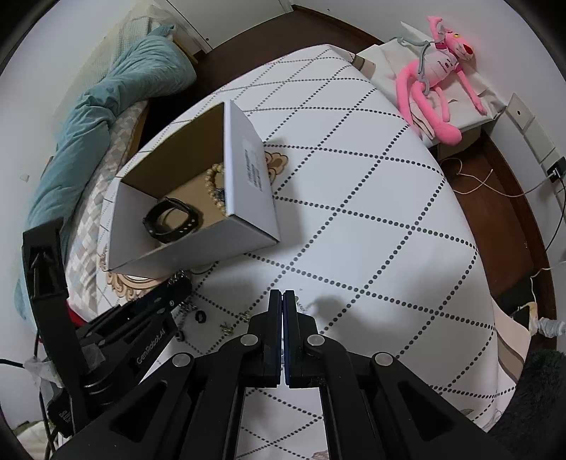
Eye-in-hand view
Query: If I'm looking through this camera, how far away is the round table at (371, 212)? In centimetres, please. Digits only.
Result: 16.2
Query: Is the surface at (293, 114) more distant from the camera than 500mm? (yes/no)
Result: No
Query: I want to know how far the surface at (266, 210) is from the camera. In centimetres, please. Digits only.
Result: 17.3
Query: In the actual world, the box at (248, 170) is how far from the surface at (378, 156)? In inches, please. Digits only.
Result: 4.5
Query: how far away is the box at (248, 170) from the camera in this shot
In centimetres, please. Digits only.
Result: 15.7
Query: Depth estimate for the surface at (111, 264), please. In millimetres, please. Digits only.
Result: 183
